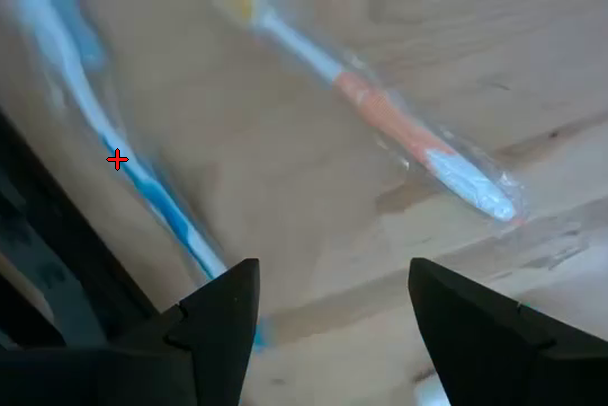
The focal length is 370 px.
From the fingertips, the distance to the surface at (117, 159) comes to 4.2 inches.
